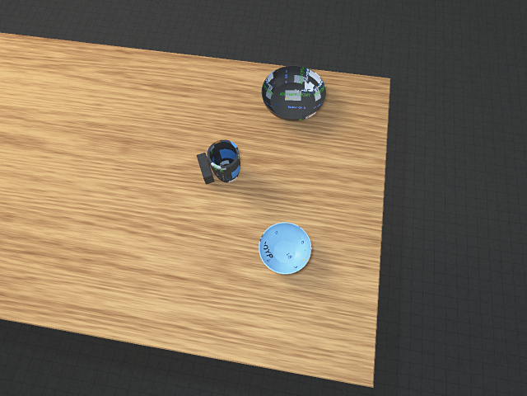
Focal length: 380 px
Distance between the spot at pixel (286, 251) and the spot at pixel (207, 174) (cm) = 20.7
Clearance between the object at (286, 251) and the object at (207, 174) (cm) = 15.0
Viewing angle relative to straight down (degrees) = 22
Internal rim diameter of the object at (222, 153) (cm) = 4.9
